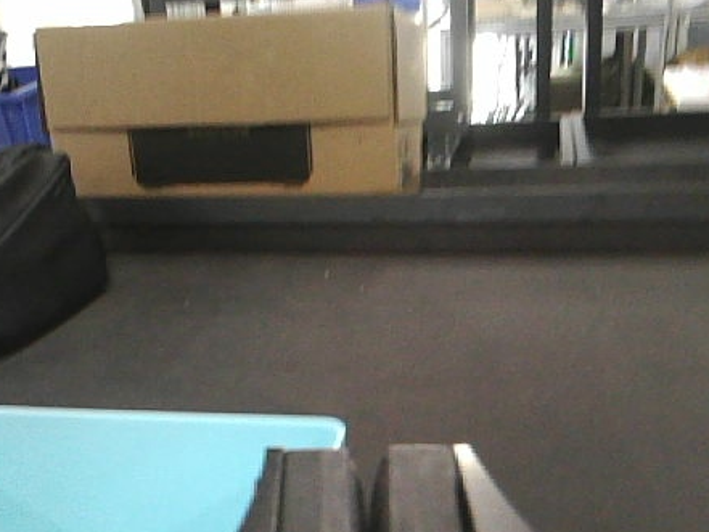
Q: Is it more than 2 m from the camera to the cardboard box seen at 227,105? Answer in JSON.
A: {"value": false}
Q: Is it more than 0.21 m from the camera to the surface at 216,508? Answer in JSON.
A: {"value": true}
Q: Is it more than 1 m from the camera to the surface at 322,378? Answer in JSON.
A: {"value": false}
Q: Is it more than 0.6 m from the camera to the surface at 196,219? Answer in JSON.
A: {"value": true}
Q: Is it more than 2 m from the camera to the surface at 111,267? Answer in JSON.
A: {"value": false}
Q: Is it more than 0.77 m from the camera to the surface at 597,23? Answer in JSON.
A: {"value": true}
